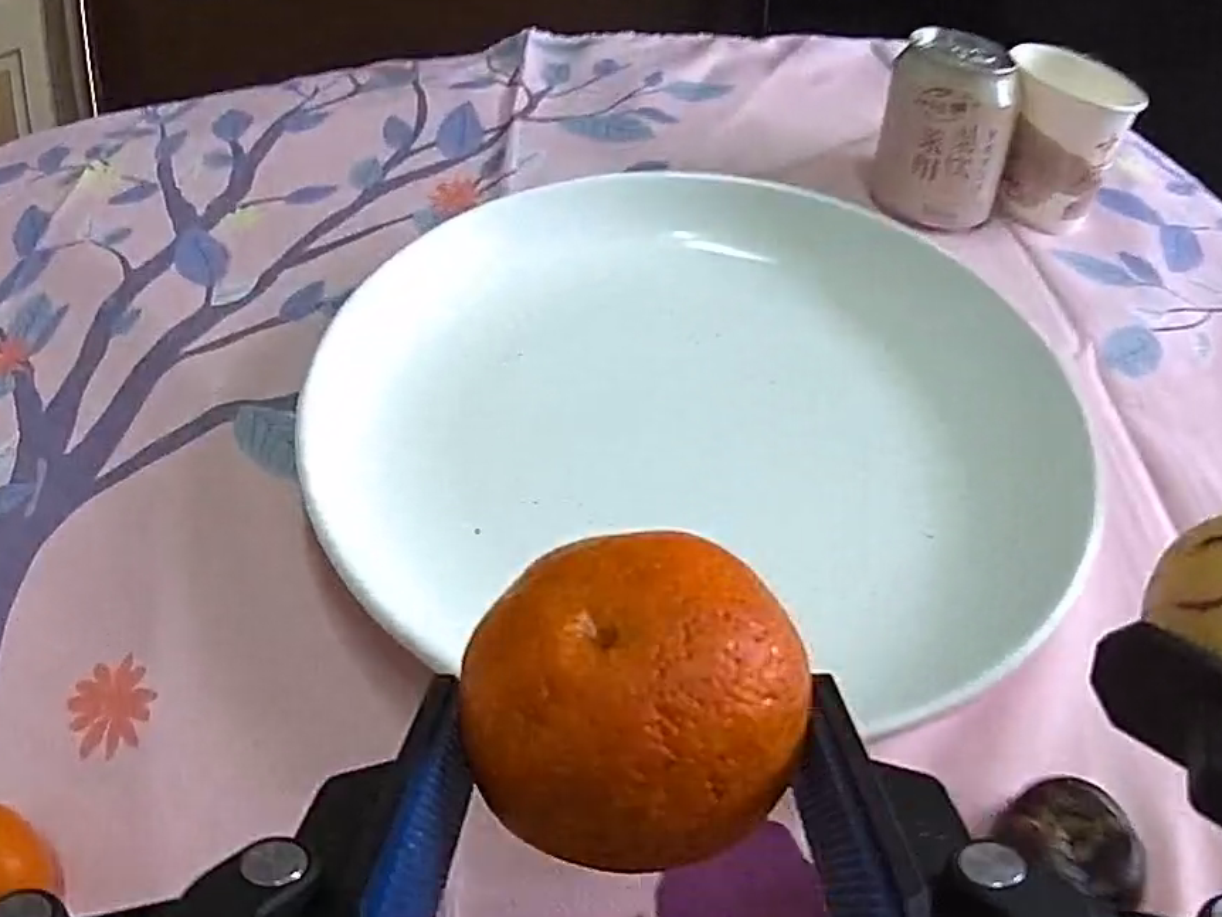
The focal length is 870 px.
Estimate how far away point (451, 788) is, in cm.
10.3
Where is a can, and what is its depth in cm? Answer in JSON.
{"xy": [944, 148], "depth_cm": 37.0}
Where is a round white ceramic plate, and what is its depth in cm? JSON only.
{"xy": [1041, 431], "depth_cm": 27.5}
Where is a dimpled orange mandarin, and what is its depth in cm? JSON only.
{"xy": [637, 700], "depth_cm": 9.9}
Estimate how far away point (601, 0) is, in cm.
99.5
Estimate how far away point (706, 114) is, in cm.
46.7
